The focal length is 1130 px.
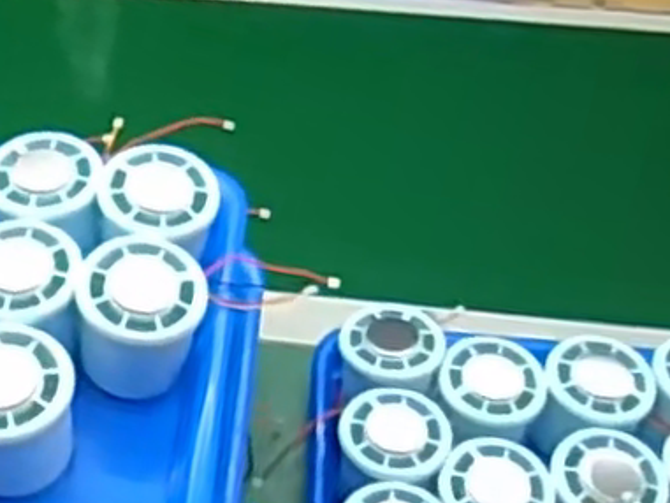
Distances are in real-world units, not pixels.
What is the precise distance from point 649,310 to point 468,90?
0.231 m

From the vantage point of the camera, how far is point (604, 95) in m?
0.946

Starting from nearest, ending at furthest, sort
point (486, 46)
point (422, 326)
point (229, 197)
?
point (229, 197) < point (422, 326) < point (486, 46)

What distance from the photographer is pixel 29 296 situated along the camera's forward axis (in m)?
0.486

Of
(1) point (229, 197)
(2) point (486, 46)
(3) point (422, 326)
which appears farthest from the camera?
(2) point (486, 46)

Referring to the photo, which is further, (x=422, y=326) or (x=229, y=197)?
(x=422, y=326)

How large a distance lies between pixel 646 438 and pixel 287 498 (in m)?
0.194

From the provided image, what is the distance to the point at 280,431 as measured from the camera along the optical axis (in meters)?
0.661

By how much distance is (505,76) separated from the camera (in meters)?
0.971

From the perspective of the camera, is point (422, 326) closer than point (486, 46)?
Yes

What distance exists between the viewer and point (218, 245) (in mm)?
555

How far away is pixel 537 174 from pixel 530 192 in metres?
0.015

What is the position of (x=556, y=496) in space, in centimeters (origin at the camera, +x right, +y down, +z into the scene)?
(11.0, 12.4, 59.1)

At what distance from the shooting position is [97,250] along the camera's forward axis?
1.643 ft

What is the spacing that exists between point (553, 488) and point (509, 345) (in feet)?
0.280

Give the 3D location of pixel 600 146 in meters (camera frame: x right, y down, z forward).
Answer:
(0.210, -0.084, 0.950)

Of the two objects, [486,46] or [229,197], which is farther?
[486,46]

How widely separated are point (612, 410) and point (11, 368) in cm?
32.8

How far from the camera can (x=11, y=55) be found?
3.608ft

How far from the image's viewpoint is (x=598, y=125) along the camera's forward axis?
0.950m

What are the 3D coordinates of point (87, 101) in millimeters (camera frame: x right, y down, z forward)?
(-245, -150, 1103)

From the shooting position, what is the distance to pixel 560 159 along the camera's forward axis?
964 mm

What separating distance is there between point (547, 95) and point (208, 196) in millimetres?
495
